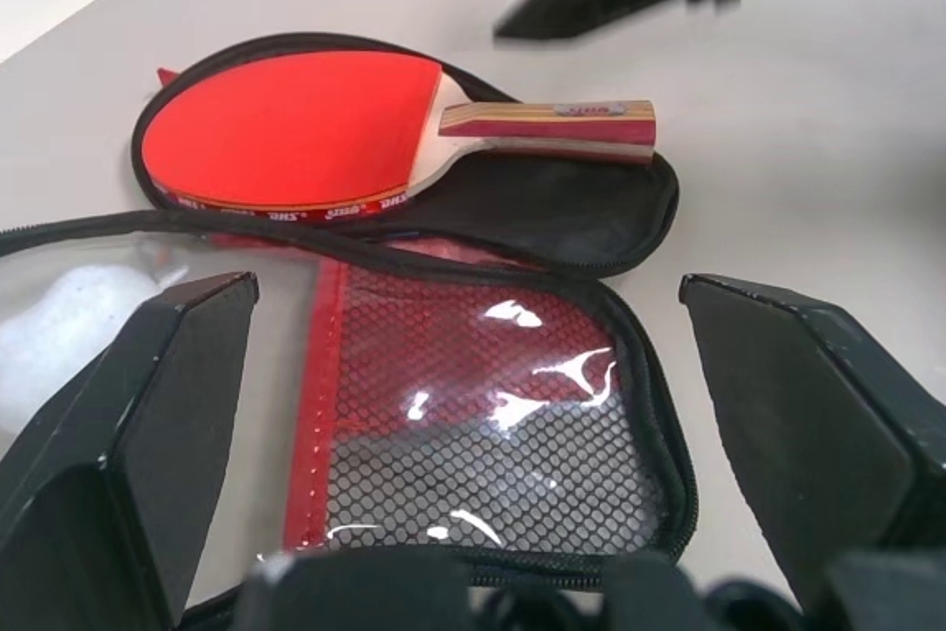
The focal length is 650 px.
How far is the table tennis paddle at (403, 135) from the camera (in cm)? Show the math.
Actual size ≈ 25.9 cm
Edge pixels: (142, 135), (653, 135)
Size in the image = 653 - 142 = 511 px
Depth = focal length × actual size / size in the image = 650 × 25.9 / 511 = 32.9 cm
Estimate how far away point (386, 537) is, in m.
0.188
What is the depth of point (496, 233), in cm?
28.6
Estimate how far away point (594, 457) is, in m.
0.206
